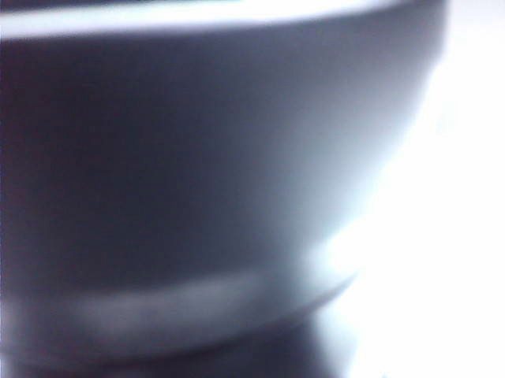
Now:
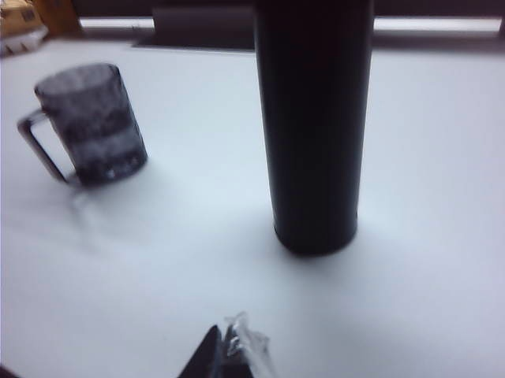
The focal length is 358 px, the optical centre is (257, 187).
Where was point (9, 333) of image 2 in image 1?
out of view
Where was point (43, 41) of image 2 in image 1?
out of view
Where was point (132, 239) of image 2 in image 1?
out of view
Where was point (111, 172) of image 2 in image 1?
out of view
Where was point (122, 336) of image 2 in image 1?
out of view
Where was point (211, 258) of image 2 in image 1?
out of view
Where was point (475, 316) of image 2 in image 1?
out of view
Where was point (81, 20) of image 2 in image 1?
out of view
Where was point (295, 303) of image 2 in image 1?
out of view
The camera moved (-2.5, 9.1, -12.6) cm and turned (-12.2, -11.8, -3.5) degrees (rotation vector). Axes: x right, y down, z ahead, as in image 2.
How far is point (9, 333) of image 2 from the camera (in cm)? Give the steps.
Same point in image 1: out of view, so can't triangulate
Depth by eye ≈ 24.2 cm
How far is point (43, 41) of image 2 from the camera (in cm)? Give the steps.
Same point in image 1: out of view, so can't triangulate
Depth by eye ≈ 92.8 cm
